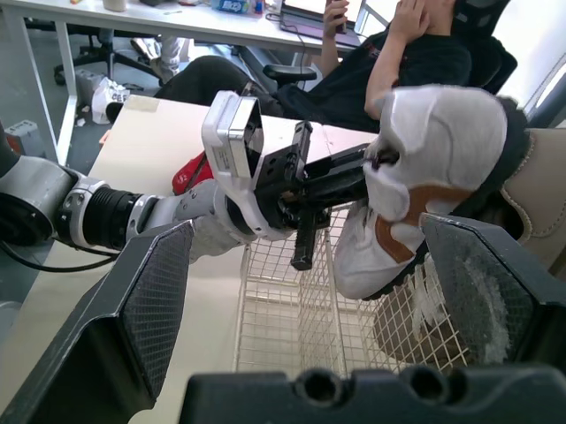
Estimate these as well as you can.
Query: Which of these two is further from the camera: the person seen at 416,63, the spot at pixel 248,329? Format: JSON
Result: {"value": "person seen at 416,63"}
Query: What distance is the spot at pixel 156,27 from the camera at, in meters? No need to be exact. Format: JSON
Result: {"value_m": 1.06}
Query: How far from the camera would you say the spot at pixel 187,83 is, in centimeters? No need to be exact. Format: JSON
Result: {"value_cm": 102}
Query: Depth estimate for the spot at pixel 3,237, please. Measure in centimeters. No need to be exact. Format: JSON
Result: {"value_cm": 30}
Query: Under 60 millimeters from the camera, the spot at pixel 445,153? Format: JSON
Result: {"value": false}
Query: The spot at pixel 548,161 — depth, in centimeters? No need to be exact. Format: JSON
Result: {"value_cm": 15}
